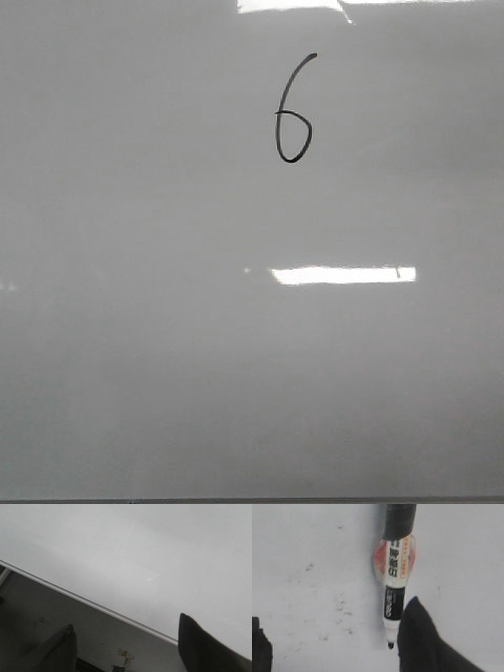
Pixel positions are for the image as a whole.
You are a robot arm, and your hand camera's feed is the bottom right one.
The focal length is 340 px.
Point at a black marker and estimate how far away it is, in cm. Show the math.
Position in the image: (397, 557)
Edges: (374, 553), (414, 560)
Apparent span = sqrt((414 - 374)^2 + (560 - 553)^2) = 41 px
Actual span ≈ 2.8 cm
Depth = focal length * actual span / apparent span = 340 * 2.8 / 41 = 23.2 cm
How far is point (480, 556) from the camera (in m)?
0.248
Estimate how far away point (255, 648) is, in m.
0.106
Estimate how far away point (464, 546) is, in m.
0.247
